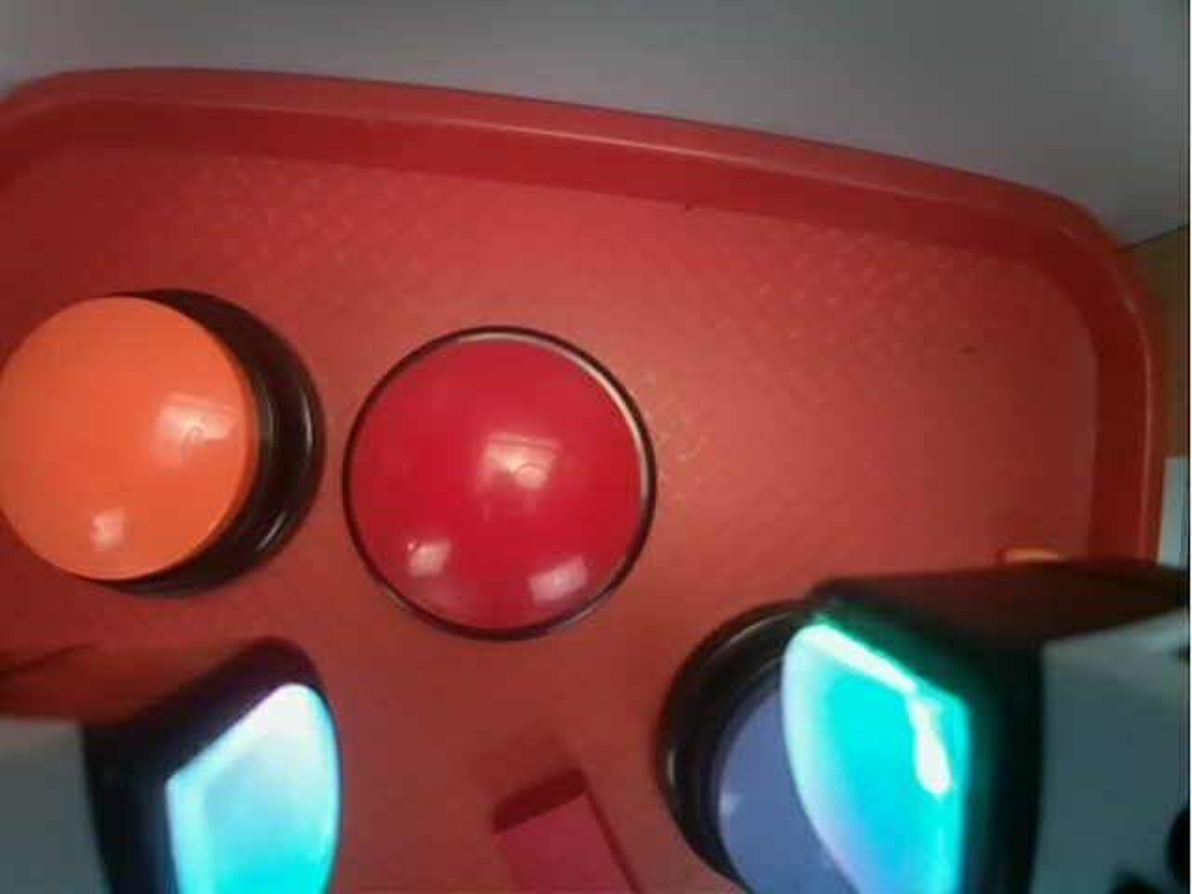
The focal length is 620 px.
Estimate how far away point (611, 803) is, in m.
0.18
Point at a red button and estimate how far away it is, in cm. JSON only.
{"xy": [500, 479], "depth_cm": 14.7}
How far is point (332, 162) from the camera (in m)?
0.18
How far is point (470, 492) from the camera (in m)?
0.15
